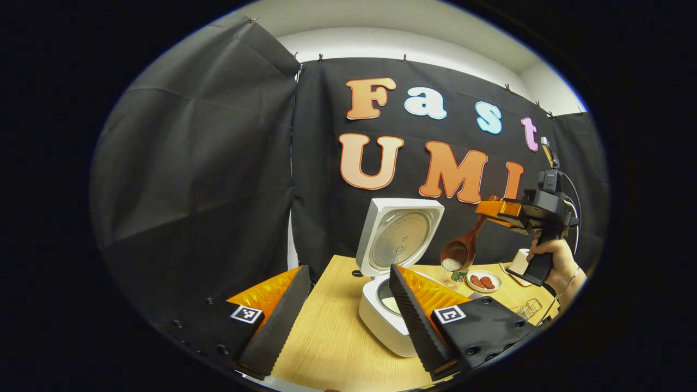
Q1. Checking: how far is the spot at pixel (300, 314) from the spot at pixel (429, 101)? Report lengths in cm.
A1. 119.3cm

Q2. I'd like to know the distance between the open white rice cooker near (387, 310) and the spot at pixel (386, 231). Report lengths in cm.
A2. 21.1cm

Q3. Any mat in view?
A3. nope

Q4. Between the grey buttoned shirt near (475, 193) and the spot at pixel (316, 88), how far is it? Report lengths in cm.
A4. no grey buttoned shirt visible

